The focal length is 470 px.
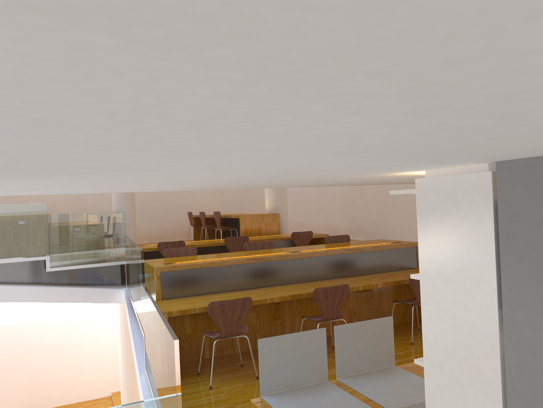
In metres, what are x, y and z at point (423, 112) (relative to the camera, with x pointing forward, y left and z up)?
(0.57, -0.18, 0.11)

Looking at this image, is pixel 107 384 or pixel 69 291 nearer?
pixel 69 291

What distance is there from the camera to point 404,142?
2.78 ft

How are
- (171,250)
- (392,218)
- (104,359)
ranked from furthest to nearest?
(104,359) > (392,218) > (171,250)

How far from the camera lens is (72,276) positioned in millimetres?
7155

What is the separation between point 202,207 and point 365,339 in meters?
8.90

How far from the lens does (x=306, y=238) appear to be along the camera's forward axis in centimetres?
749

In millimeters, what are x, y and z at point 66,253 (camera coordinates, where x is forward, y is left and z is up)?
(6901, 3015, -728)

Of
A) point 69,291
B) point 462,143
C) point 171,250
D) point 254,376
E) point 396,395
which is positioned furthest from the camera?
point 69,291

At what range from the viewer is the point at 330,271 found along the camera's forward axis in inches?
204

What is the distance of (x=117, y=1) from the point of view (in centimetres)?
23

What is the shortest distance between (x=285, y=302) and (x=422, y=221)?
3.32m

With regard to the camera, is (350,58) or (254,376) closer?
(350,58)

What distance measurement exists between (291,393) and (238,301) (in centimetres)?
122

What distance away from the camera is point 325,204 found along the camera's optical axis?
10.4 metres

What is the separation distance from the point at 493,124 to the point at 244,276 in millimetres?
4217

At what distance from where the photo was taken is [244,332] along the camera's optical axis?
3944mm

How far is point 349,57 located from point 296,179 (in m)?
1.62

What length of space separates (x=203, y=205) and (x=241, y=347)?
721 cm

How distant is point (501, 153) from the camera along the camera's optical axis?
117cm

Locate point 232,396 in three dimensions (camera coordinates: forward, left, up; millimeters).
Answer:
(3606, 299, -1470)

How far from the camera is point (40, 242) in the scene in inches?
265

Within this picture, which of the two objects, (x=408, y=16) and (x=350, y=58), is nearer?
(x=408, y=16)
